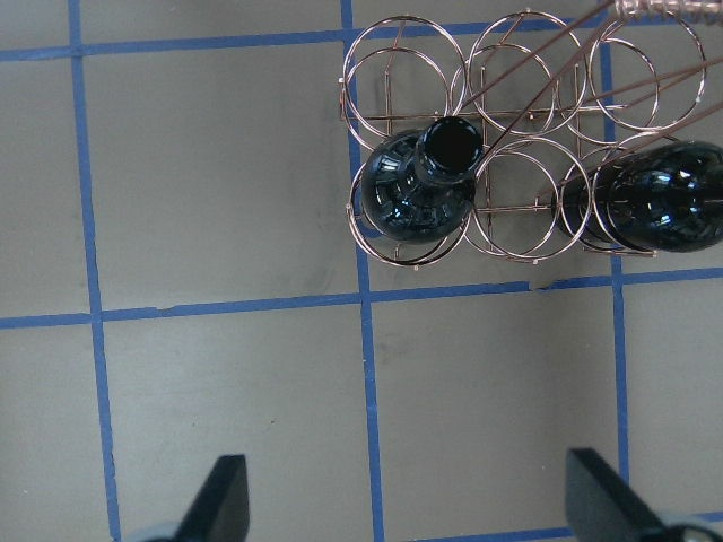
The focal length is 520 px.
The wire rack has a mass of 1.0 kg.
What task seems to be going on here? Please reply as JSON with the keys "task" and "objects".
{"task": "placing bottles in or taking them from a wire rack", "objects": ["dark bottles", "copper-coloured wire rack"]}
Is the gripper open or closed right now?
The gripper is open, with its two fingers spread wide apart.
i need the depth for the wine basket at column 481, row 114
Around 17.4in
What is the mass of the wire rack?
1.0 kg
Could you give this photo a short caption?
Dark bottles and a copper wire rack
